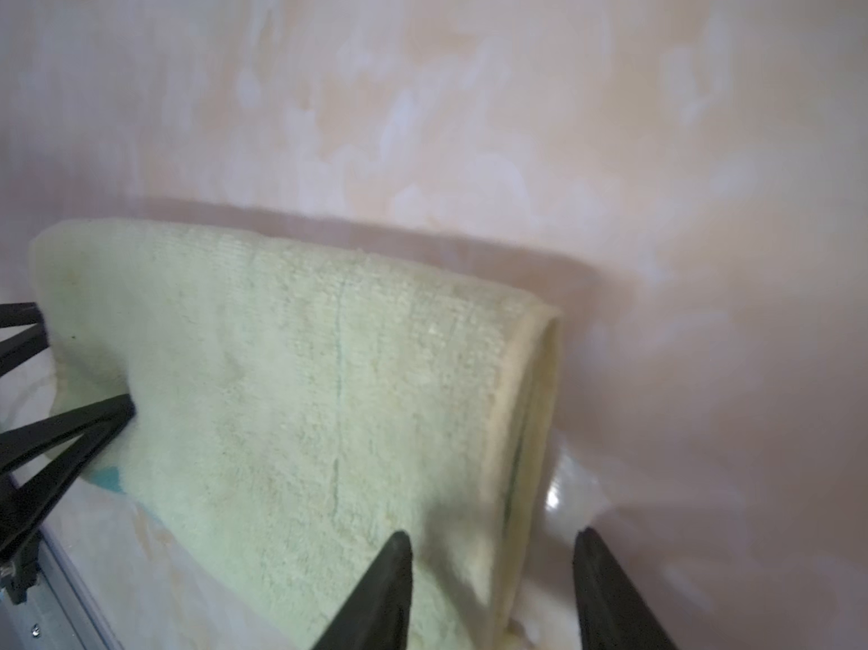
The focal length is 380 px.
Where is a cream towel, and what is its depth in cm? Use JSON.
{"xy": [338, 384], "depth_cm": 10.7}
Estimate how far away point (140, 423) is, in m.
0.17
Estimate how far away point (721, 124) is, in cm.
7.6
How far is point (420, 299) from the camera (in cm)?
8.9
